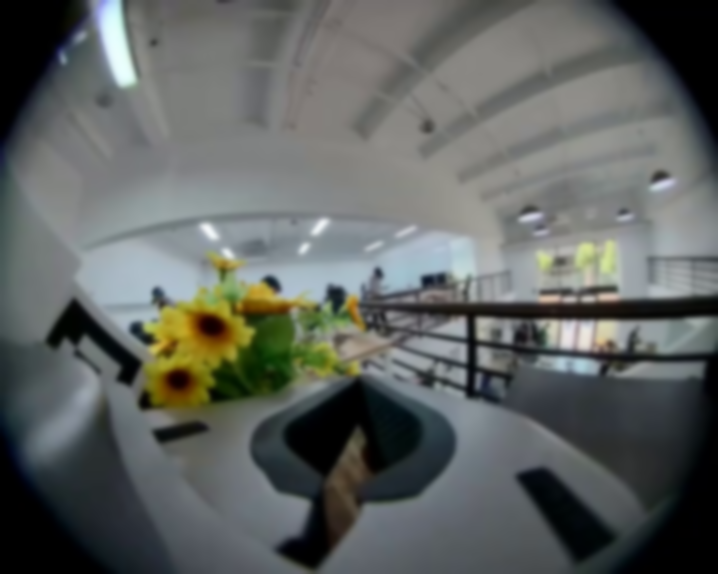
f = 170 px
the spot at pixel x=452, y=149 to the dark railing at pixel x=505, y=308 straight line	12.3 ft.
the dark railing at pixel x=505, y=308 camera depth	2.3 ft.
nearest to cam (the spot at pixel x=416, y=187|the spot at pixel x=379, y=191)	The spot at pixel x=379, y=191.
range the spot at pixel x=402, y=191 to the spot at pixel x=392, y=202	1.3 ft.
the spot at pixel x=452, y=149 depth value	8.7 ft.
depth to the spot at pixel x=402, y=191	8.7 ft.
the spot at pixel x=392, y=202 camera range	8.3 ft.
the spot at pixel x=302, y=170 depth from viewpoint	5.9 ft.
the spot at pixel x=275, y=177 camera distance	5.4 ft.
